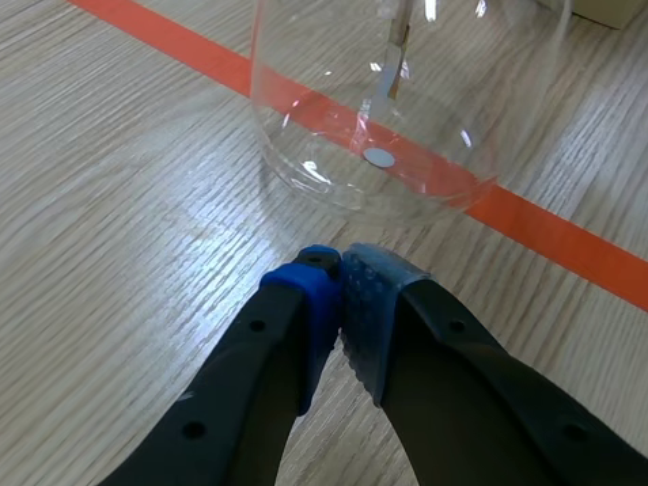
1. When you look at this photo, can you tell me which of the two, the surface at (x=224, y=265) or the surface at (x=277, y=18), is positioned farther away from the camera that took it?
surface at (x=277, y=18)
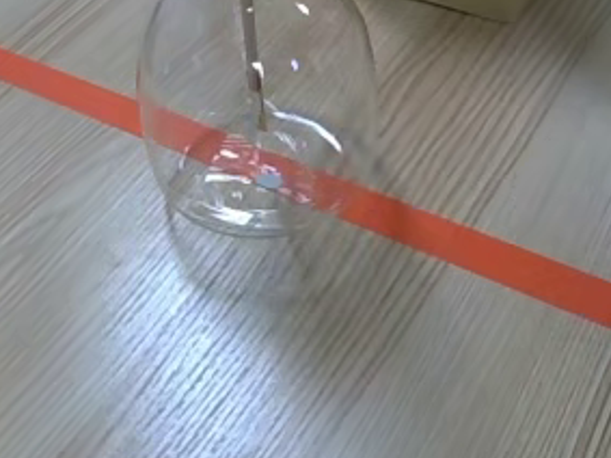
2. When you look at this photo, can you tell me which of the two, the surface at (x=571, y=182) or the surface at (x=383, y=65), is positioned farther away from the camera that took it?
surface at (x=383, y=65)
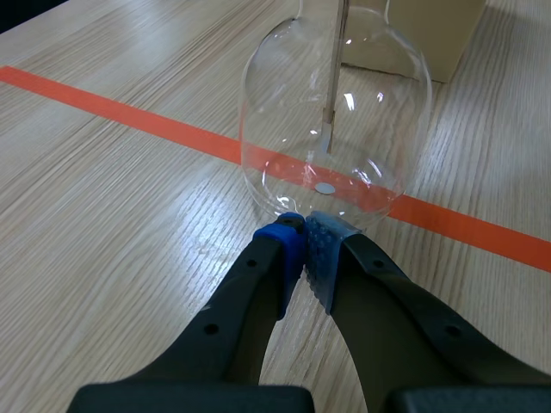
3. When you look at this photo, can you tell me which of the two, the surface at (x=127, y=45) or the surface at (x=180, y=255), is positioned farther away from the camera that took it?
surface at (x=127, y=45)
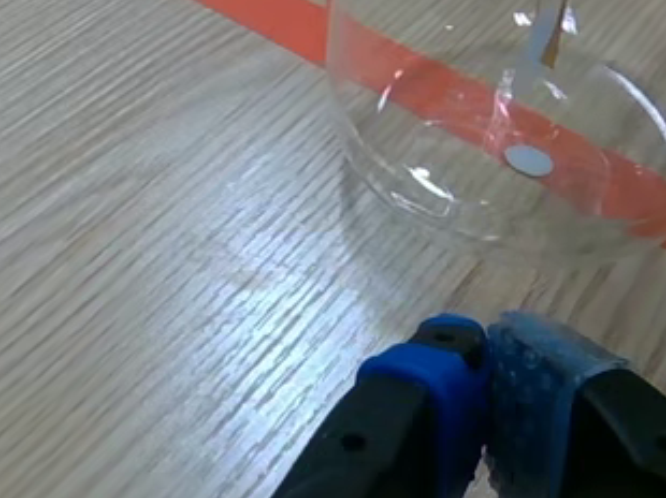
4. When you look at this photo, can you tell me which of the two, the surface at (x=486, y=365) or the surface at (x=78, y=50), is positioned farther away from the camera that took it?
surface at (x=78, y=50)
